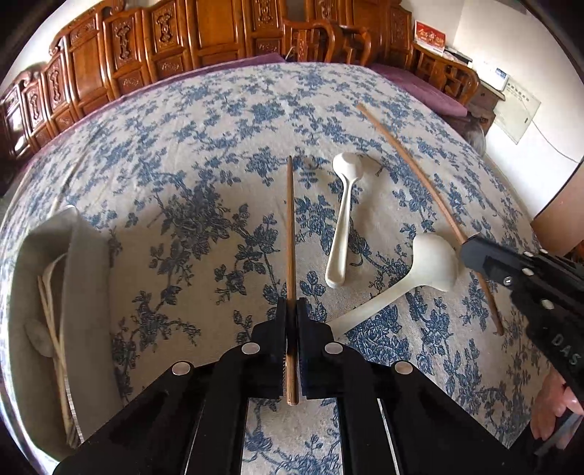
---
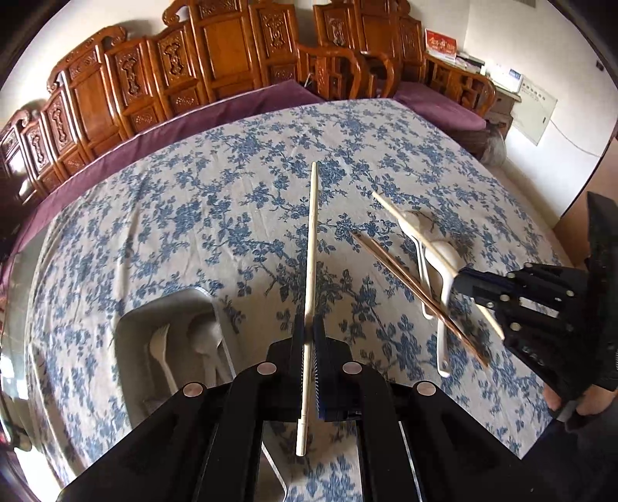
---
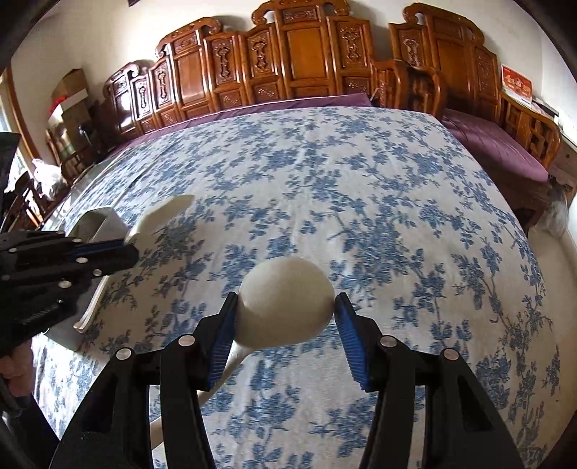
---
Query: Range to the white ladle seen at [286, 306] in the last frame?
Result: 10.8 centimetres
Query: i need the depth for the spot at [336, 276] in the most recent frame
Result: 18.5 centimetres
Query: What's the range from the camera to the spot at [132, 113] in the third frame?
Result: 117.4 centimetres
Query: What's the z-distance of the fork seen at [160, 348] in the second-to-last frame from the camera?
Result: 20.0 centimetres
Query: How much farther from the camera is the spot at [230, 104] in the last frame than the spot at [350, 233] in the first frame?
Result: 90.1 centimetres
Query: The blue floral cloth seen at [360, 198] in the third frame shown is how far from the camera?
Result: 24.4 centimetres
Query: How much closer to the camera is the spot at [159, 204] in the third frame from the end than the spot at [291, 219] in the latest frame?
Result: 5.2 centimetres
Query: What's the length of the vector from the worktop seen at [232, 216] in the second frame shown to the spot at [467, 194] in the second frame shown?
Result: 38.9 centimetres
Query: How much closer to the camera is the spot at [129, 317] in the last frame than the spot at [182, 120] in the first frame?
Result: 8.1 centimetres
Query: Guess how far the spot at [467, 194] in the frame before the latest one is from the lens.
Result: 33.6 centimetres
